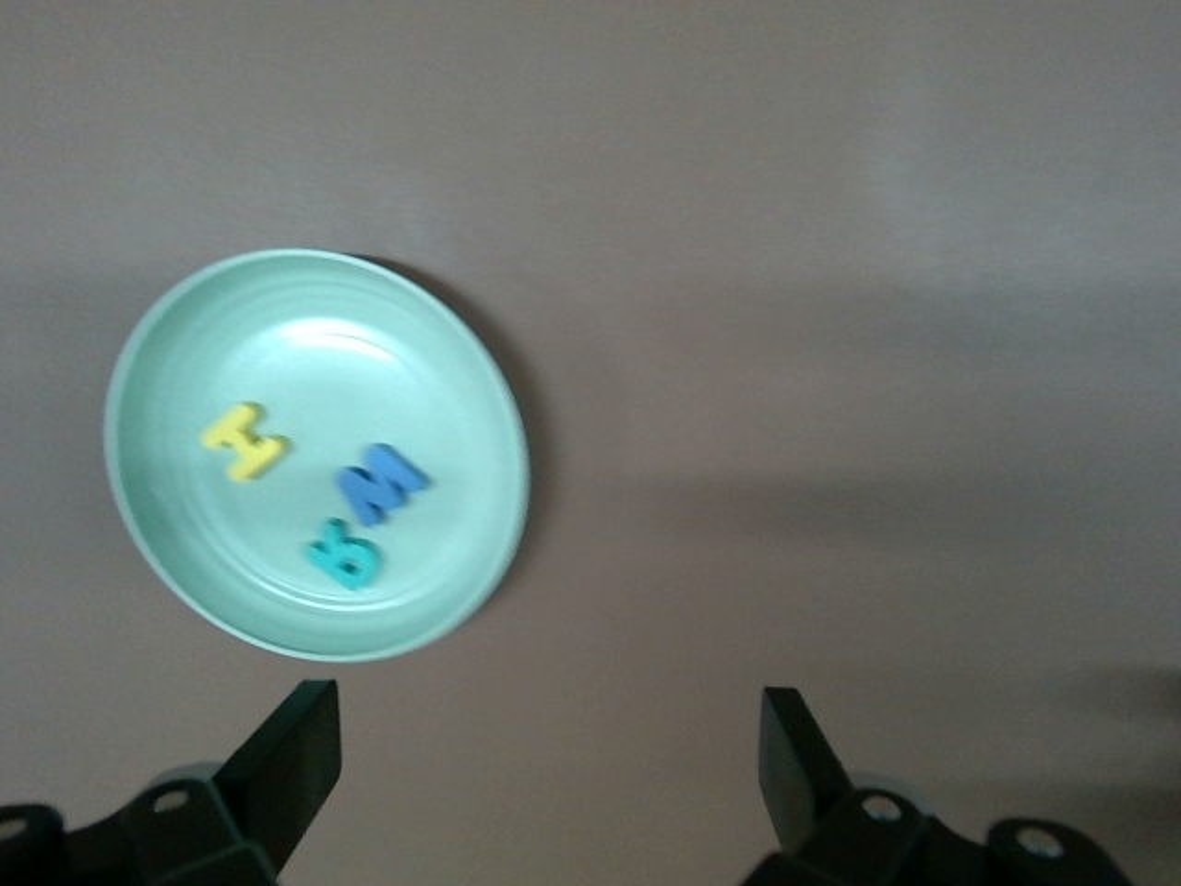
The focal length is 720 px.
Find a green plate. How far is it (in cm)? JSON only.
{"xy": [351, 360], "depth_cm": 34.1}
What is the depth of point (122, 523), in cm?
37.2
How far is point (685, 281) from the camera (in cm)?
33.1
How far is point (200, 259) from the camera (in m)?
0.338
